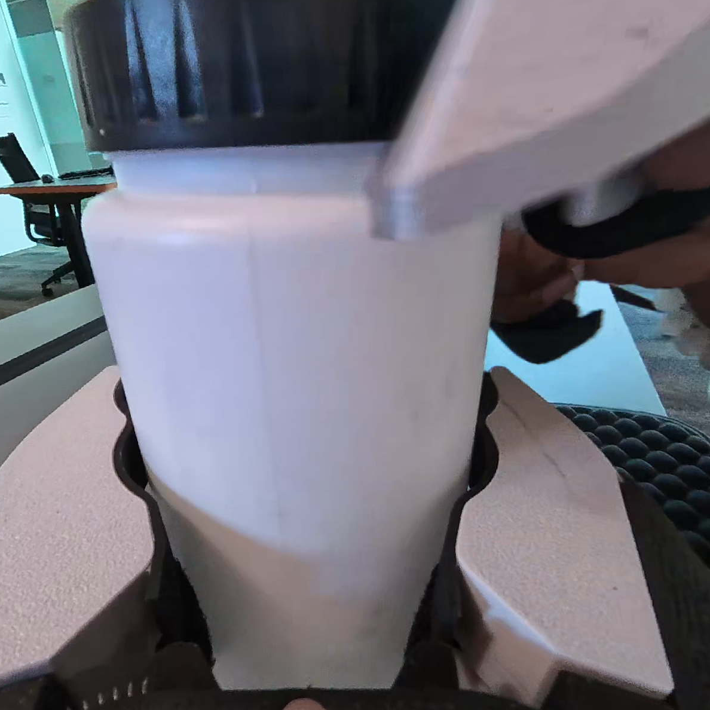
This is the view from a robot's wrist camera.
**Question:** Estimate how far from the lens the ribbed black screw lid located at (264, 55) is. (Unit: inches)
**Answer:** 2 in

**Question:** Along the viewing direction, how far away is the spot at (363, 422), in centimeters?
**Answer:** 7 cm

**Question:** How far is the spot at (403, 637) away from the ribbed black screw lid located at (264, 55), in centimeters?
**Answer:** 10 cm

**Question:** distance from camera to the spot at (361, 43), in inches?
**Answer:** 2 in

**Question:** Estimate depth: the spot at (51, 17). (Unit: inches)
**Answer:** 181 in

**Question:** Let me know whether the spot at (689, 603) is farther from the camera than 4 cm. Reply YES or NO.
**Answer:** YES

